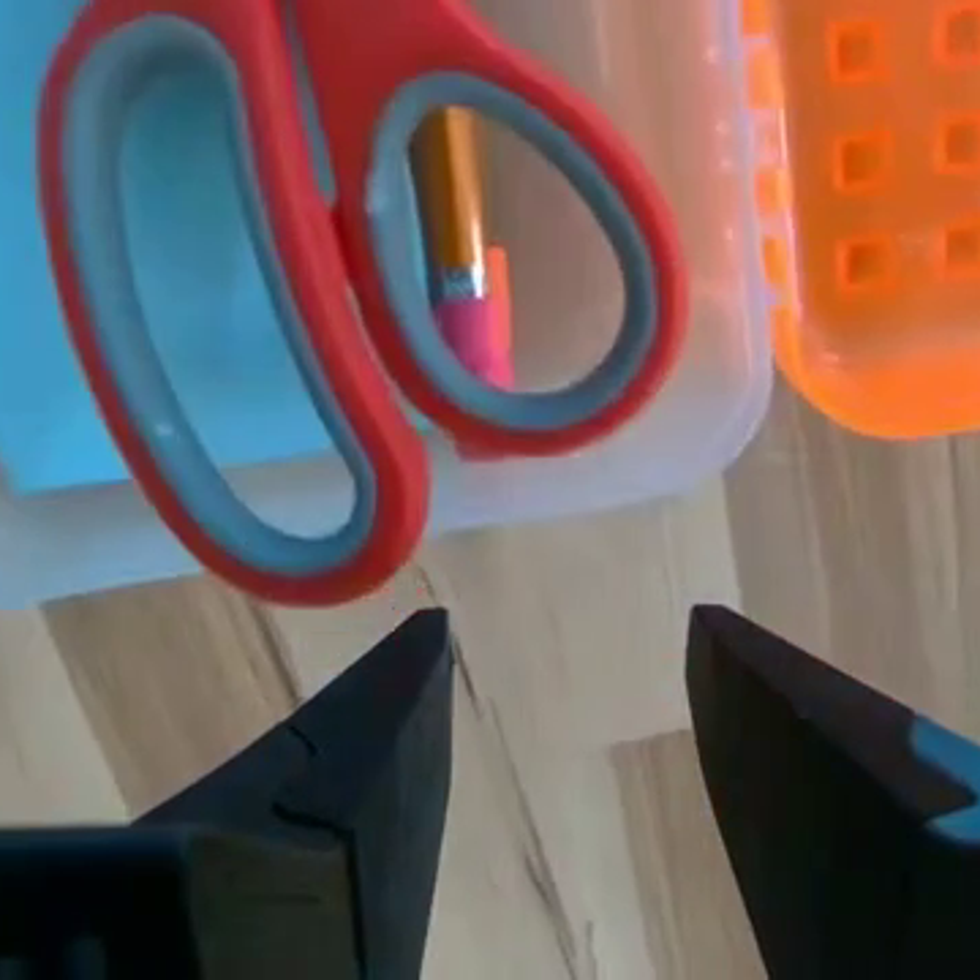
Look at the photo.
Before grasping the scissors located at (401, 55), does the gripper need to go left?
yes

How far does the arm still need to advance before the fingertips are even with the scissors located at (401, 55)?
1.0 centimetres

